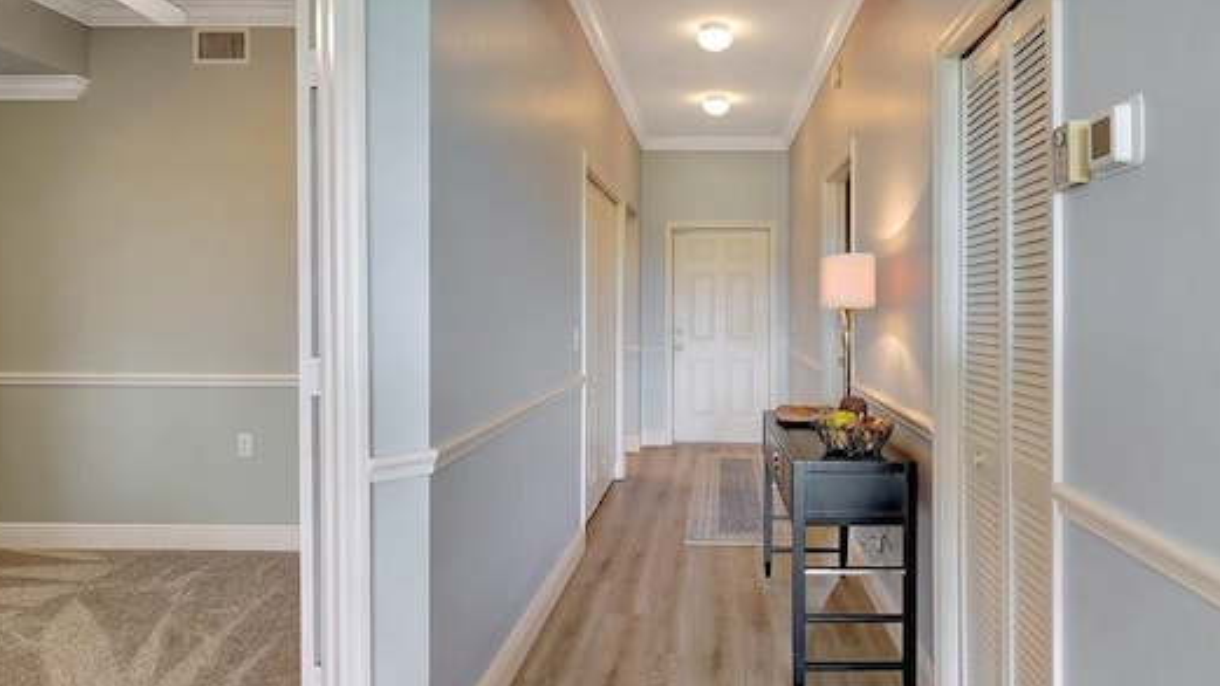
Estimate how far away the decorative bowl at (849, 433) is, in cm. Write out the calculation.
Edge pixels: (814, 427), (890, 439)
Physical span ~ 24.9 cm
Apparent span = sqrt((890 - 814)**2 + (439 - 427)**2) = 77 px
Focal length ~ 750 px
Distance from the camera = focal length * physical span / apparent span = 750 * 24.9 / 77 = 242.5 cm
